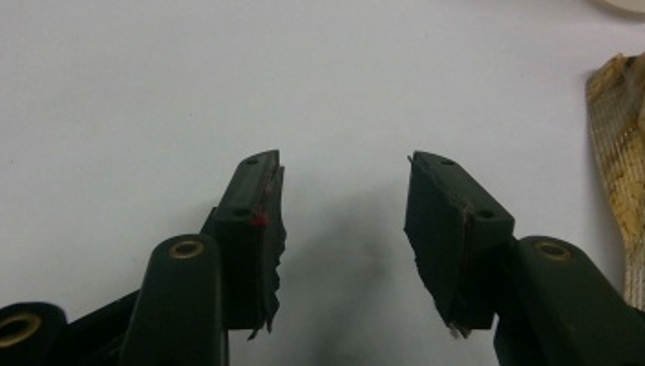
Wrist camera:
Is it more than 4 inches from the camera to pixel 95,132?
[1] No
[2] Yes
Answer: 2
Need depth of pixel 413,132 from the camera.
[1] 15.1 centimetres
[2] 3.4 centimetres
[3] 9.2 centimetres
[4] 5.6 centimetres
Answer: 1
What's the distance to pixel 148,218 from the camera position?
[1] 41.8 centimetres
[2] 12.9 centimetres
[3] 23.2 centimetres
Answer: 2
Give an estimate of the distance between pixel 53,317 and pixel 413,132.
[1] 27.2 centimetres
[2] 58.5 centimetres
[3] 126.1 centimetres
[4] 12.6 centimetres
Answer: 4
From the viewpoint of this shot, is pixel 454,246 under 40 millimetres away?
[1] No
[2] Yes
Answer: 1
